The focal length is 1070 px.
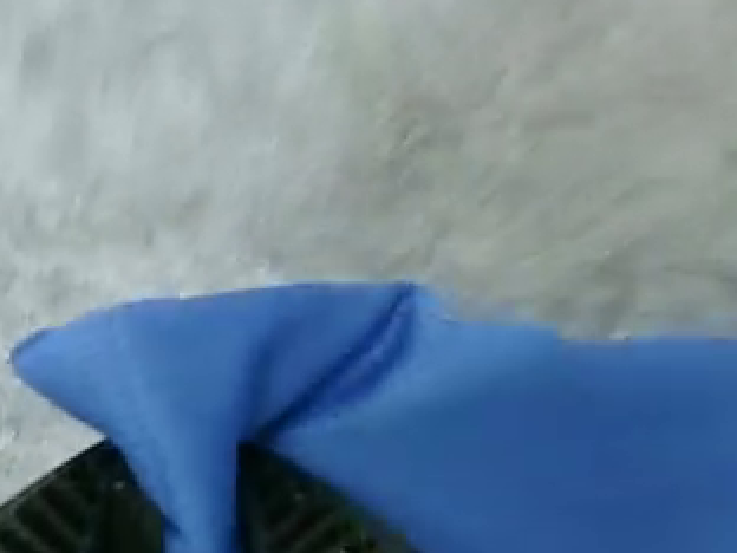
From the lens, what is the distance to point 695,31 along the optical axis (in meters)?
0.192

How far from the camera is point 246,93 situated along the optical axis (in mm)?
180

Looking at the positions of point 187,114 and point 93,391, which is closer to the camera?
point 93,391

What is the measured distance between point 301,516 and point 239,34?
90 millimetres

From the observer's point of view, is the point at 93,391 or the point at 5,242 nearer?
the point at 93,391

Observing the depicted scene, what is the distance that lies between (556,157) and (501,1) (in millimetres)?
28

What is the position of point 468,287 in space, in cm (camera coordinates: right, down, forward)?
(1.7, 0.2, 19.3)

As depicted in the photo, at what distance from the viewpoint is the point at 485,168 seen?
0.622 feet

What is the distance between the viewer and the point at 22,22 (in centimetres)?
17.1

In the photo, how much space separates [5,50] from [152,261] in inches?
1.67

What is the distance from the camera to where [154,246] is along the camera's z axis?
0.182 meters

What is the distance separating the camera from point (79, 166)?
17.7cm

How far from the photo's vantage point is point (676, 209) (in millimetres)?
197

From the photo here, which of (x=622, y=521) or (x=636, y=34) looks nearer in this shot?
(x=622, y=521)

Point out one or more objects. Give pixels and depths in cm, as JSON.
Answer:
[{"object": "blue shirt", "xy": [631, 551], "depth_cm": 17.0}]

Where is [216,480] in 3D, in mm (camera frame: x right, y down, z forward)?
(-18, 25, 130)

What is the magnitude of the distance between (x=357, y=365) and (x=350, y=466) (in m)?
0.015

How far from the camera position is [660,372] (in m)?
0.170
